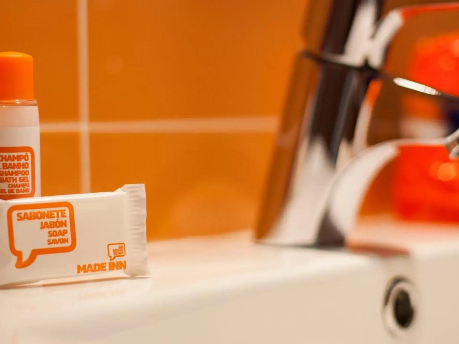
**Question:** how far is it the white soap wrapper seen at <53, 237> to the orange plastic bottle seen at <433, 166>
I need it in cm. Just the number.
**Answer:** 29.0

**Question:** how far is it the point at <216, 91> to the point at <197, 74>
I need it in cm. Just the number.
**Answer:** 1.7

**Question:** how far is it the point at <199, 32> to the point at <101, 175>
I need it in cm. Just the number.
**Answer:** 9.9

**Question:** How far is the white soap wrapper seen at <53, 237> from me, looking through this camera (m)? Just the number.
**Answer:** 0.497

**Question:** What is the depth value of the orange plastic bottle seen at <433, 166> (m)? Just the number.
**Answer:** 0.719

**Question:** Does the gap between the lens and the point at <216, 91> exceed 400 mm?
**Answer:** yep

